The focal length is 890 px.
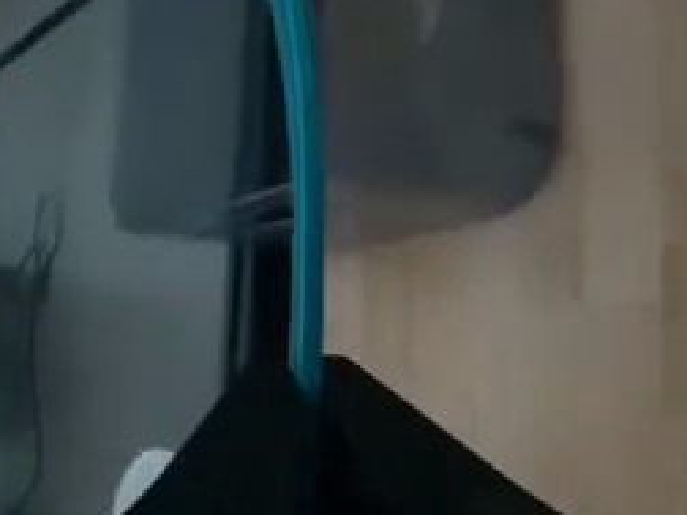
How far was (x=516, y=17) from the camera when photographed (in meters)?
0.279

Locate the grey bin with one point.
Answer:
(366, 55)

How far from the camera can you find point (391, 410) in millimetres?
89

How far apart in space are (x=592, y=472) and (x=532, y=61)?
11.8 cm

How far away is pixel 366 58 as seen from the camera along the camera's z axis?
1.118ft

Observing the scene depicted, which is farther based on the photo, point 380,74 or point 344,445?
point 380,74

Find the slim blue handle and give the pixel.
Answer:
(309,333)

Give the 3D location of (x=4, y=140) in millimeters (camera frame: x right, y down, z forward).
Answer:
(-1190, -412, 2971)

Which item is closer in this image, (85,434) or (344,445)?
(344,445)

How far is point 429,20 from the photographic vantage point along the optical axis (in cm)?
31.5

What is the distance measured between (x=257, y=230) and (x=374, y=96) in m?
0.071

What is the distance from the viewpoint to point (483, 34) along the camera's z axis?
29.1 centimetres

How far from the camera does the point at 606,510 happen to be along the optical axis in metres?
0.240

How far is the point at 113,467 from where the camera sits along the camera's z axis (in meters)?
1.980

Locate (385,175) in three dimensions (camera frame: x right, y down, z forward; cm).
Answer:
(1.4, -2.9, 32.0)

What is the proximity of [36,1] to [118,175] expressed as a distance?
302.5 centimetres

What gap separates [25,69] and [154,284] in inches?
53.10

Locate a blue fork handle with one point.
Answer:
(293,110)

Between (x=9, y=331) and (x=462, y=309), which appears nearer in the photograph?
(x=462, y=309)

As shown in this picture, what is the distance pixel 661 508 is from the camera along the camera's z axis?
0.229 meters
